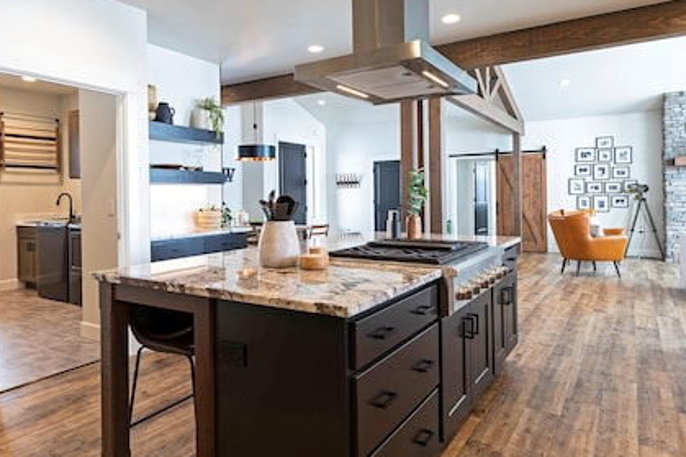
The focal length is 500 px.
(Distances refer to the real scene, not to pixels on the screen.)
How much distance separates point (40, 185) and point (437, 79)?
18.8 ft

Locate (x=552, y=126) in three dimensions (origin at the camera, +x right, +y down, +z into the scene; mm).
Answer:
(3990, -1967, 9541)

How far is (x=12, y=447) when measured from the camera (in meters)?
2.35

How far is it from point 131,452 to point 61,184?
17.0 feet

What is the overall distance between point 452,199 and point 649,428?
7.93m

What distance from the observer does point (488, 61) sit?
4.54 meters

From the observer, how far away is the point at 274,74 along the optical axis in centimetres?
570

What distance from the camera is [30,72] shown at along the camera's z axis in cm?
290

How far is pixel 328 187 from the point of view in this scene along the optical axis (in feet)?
35.8

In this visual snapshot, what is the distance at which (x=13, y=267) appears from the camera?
6.00 metres

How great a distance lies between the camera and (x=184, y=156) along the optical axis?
4660mm

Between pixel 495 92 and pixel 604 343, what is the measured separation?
184 inches

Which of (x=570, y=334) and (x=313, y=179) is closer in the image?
(x=570, y=334)

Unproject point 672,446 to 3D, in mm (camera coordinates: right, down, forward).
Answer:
(1517, 993, 2478)

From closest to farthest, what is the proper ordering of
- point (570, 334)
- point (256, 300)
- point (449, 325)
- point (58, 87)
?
point (256, 300), point (449, 325), point (570, 334), point (58, 87)

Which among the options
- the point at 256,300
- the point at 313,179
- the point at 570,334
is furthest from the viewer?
the point at 313,179

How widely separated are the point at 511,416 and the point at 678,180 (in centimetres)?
739

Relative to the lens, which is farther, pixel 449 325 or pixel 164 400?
pixel 164 400

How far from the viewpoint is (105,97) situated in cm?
373

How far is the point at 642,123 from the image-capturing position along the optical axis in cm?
889

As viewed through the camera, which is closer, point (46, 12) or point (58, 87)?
point (46, 12)

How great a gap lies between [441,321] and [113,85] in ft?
9.14

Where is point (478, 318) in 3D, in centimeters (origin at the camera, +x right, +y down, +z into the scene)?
(71, 46, 269)
